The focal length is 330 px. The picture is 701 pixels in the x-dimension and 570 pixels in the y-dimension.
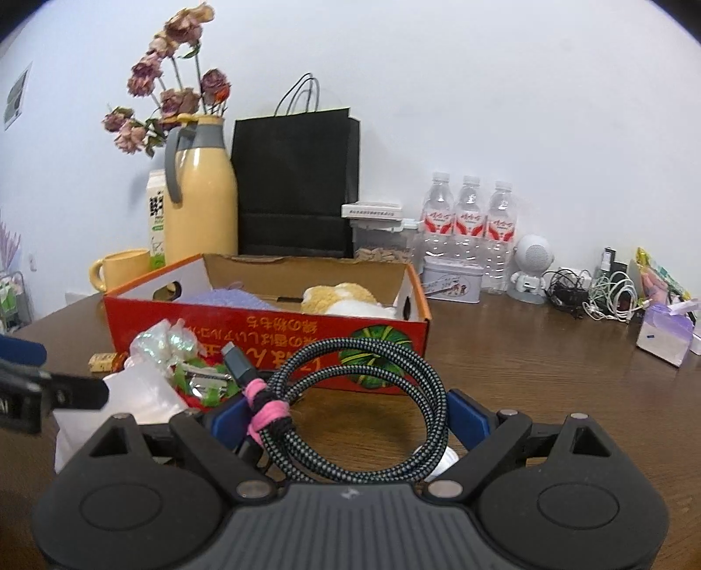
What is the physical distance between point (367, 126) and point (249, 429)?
0.65 metres

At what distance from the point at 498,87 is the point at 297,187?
47.4cm

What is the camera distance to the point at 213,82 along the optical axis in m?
0.44

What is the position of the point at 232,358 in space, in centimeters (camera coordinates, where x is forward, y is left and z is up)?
(14.0, 5.3, -1.9)

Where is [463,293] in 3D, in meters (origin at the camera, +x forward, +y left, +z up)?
(0.536, -0.192, 0.039)

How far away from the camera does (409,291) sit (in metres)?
0.38

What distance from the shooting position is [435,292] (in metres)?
0.55

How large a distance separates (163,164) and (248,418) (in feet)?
2.89

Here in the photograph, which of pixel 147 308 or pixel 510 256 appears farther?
pixel 510 256

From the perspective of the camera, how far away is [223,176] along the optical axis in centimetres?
48.2

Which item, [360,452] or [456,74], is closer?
[360,452]

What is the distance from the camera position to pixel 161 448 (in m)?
0.08

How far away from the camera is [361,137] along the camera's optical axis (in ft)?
1.98

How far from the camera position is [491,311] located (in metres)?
0.51

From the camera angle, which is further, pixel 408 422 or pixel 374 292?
pixel 374 292

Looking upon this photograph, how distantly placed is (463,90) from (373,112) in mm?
196

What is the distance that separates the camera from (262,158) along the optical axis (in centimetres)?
55.9

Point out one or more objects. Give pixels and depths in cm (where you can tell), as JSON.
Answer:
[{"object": "white robot speaker", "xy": [530, 268], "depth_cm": 56.3}, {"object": "coiled braided cable", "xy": [350, 407]}]
